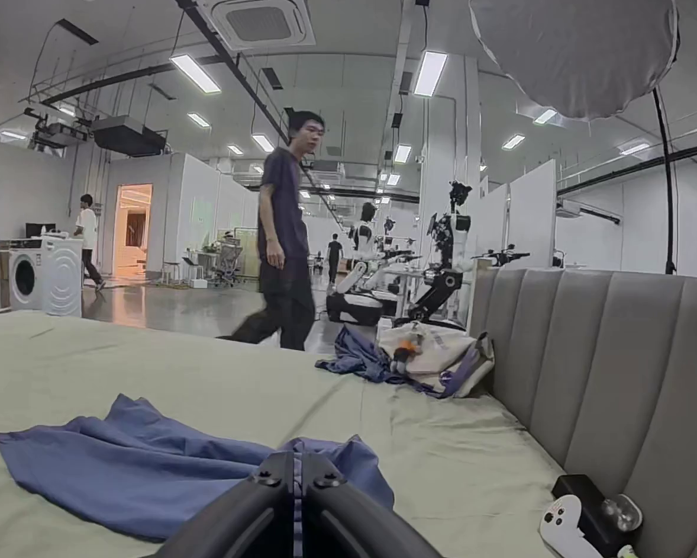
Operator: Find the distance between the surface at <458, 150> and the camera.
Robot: ~6018 millimetres
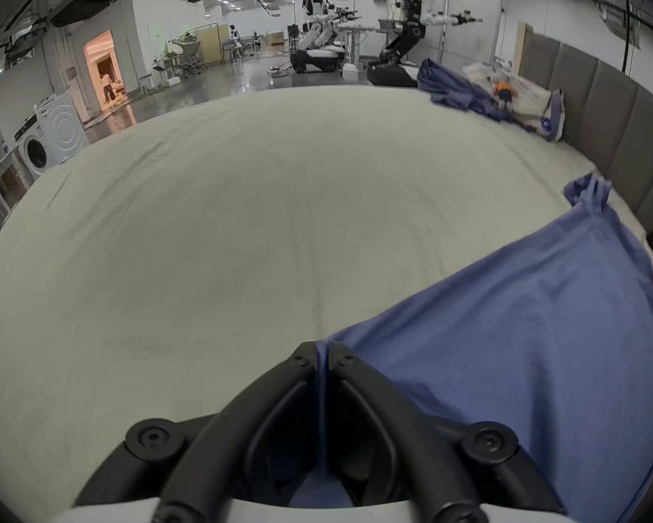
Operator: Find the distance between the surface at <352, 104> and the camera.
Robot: ~425 millimetres
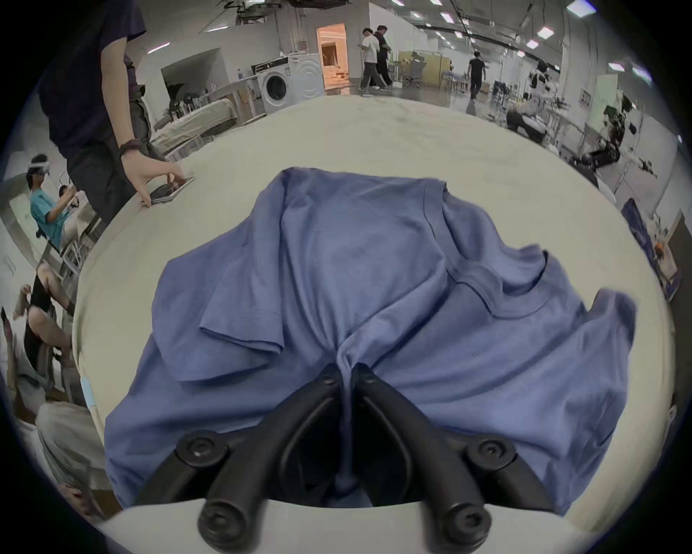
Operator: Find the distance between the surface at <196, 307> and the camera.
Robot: ~132 millimetres
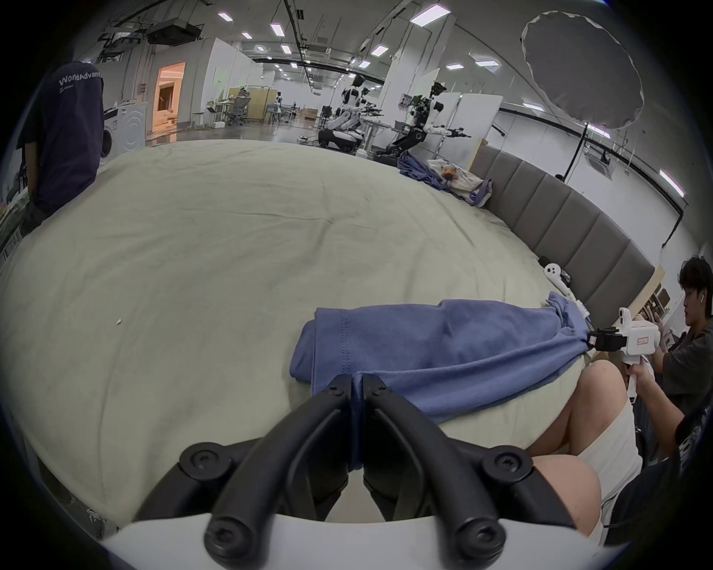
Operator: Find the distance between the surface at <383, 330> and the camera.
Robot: ~150 millimetres
